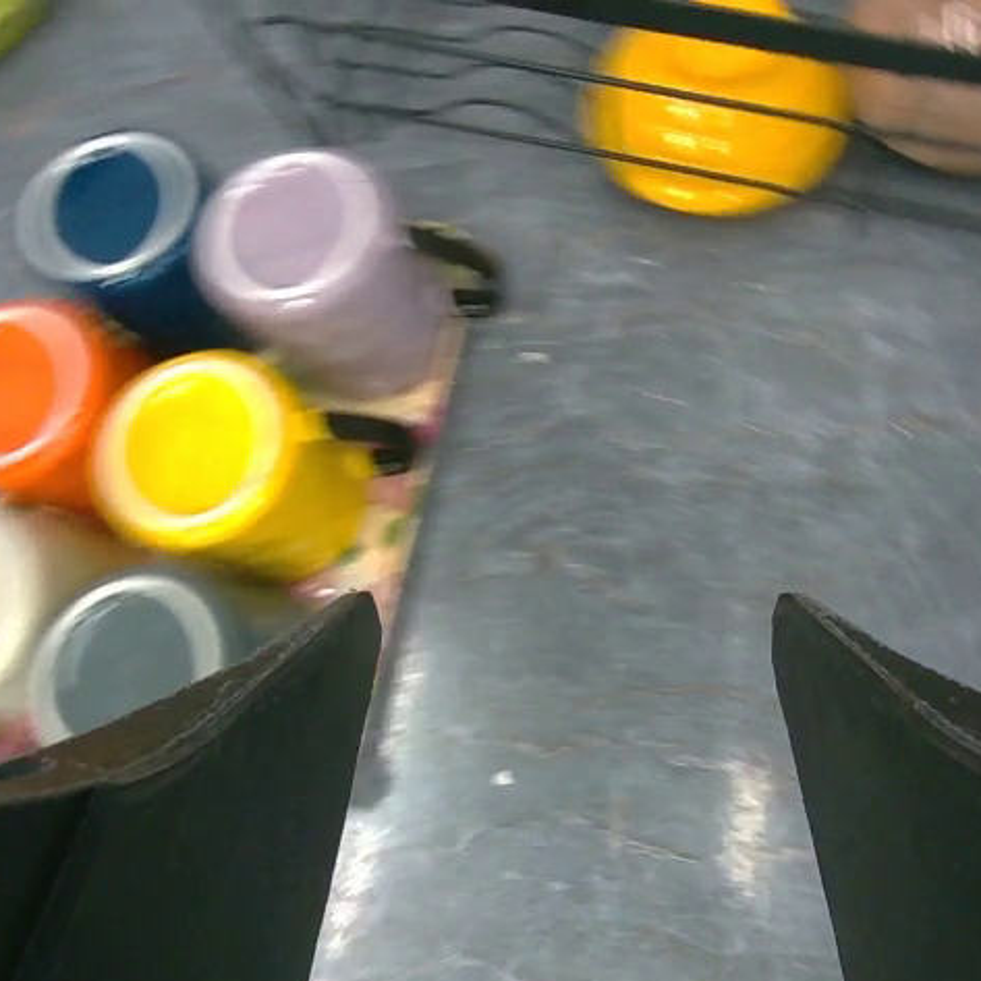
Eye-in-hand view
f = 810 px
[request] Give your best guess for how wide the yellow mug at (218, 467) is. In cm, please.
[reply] 7.6 centimetres wide.
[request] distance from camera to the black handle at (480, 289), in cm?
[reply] Roughly 39.4 centimetres.
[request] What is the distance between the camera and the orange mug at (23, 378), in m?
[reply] 0.331 metres from the camera.
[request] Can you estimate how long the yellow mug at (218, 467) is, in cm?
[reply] About 11.5 centimetres.
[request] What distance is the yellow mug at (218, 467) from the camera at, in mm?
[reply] Depth: 315 millimetres.
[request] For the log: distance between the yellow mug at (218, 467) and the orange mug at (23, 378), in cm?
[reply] My estimate is 9.8 centimetres.
